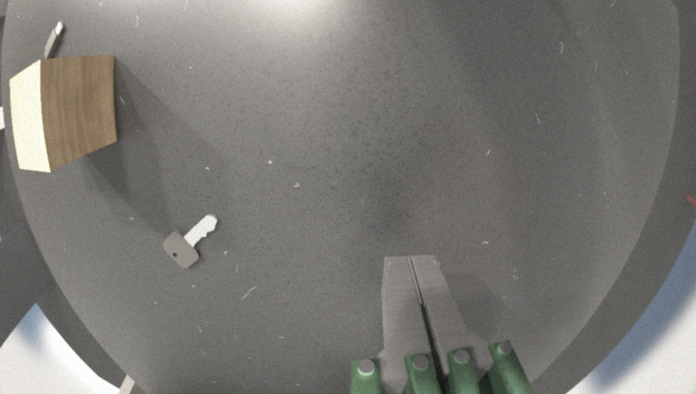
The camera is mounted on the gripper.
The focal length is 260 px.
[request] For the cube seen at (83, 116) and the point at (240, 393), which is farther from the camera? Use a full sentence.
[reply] For the cube seen at (83, 116) versus the point at (240, 393), the deeper object is the point at (240, 393).
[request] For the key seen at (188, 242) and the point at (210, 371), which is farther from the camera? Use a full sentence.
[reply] For the key seen at (188, 242) versus the point at (210, 371), the deeper object is the point at (210, 371).
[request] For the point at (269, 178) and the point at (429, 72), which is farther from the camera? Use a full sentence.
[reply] For the point at (269, 178) versus the point at (429, 72), the deeper object is the point at (269, 178).
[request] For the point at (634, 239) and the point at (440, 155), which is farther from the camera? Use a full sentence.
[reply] For the point at (634, 239) versus the point at (440, 155), the deeper object is the point at (634, 239).
